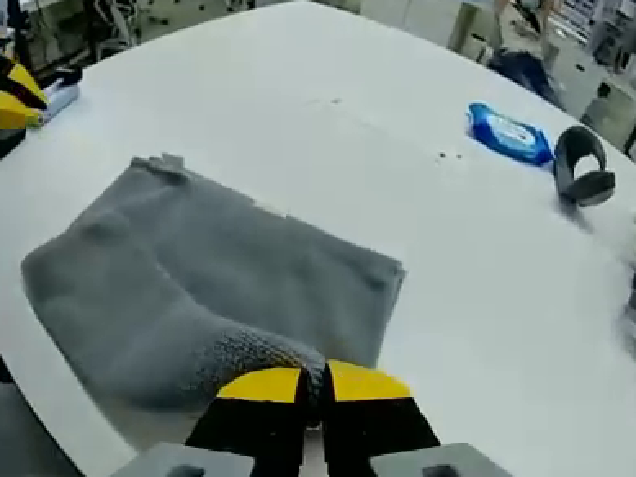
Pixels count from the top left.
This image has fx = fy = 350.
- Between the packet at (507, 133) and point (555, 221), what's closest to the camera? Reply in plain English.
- Weighing the packet at (507, 133) against point (555, 221) for camera distance, the nearer is point (555, 221).
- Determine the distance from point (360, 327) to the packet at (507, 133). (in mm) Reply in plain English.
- A string stretched from point (360, 327) to the packet at (507, 133) would measure 484 millimetres.
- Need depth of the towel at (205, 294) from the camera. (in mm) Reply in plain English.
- The towel at (205, 294) has a depth from the camera of 306 millimetres.
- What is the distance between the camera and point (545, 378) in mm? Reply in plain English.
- The camera sees point (545, 378) at a depth of 297 millimetres.
